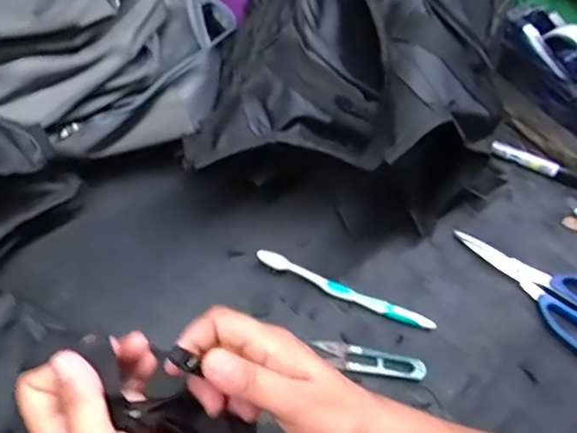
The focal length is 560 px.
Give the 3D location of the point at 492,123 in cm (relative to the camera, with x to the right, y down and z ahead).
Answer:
(19.2, -8.7, 52.7)

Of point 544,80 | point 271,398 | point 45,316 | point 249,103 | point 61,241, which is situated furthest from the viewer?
point 544,80

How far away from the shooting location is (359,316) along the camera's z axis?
540mm

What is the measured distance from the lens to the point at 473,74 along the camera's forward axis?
497 mm

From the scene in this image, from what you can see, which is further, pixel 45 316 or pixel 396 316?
pixel 396 316

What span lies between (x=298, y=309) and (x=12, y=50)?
369 millimetres

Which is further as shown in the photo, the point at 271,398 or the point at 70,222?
the point at 70,222

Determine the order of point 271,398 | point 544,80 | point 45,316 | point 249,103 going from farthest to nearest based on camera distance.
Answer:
point 544,80 → point 249,103 → point 45,316 → point 271,398

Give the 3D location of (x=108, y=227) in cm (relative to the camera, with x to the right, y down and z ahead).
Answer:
(-17.6, 1.1, 55.6)

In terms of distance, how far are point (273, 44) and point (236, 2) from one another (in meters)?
0.210

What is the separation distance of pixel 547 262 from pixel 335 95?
28.8 centimetres

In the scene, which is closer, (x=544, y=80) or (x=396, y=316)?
(x=396, y=316)

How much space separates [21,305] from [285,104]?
10.53 inches

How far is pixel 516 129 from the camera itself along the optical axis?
696 millimetres

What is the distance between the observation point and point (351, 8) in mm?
544

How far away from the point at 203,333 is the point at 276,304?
0.218 m

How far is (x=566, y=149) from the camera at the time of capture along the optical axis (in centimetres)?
65.2

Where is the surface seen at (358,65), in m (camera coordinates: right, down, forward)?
(0.064, -0.137, 0.512)

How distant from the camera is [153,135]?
1.842 feet

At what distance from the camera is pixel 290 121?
49.7 cm

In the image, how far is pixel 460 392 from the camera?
505 mm

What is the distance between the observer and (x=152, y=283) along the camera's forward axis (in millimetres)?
545

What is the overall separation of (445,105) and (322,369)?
0.832ft
